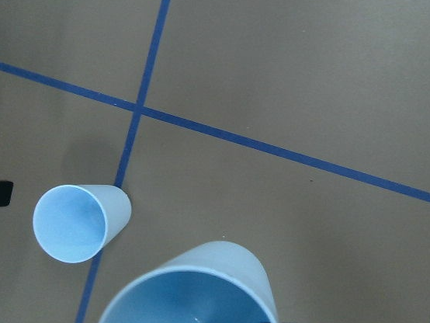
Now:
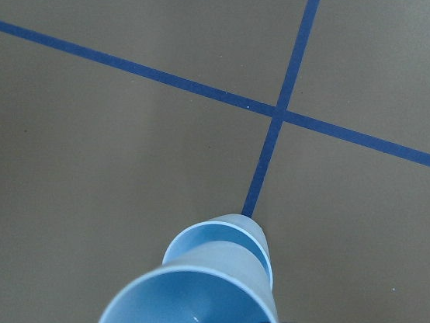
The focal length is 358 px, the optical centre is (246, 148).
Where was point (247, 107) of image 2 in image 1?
[115, 104]
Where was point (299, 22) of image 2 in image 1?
[151, 39]
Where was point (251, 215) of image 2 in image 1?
[120, 185]
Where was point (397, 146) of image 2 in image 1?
[223, 131]
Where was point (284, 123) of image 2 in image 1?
[142, 116]
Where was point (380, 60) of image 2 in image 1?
[210, 67]
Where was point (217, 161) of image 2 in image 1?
[94, 145]
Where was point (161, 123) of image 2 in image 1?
[52, 118]
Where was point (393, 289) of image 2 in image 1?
[224, 236]
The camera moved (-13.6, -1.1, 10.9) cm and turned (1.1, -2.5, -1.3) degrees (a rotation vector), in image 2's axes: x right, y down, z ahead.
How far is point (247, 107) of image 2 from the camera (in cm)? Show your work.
In image 1: (115, 104)
Lens distortion: small
With the camera's turn undone = (115, 104) rotated by (-1.1, 2.5, 1.3) degrees = (134, 109)
Parallax in x = 134 - 247 = -113 px
Pixels from centre = 134 - 246 = -112 px
Depth = (focal length · move right - pixels from centre · move ahead) / parallax = (358 · (-13.6) - (-112) · 10.9) / (-113) = (-4868.8 - (-1220.8)) / (-113) = -3648 / (-113) = 32.3 cm
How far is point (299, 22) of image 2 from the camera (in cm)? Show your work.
In image 1: (151, 39)
Lens distortion: small
With the camera's turn undone = (151, 39) rotated by (-1.1, 2.5, 1.3) degrees = (170, 46)
Parallax in x = 170 - 299 = -129 px
Pixels from centre = 170 - 246 = -76 px
Depth = (focal length · move right - pixels from centre · move ahead) / parallax = (358 · (-13.6) - (-76) · 10.9) / (-129) = (-4868.8 - (-828.4)) / (-129) = -4040.4 / (-129) = 31.3 cm
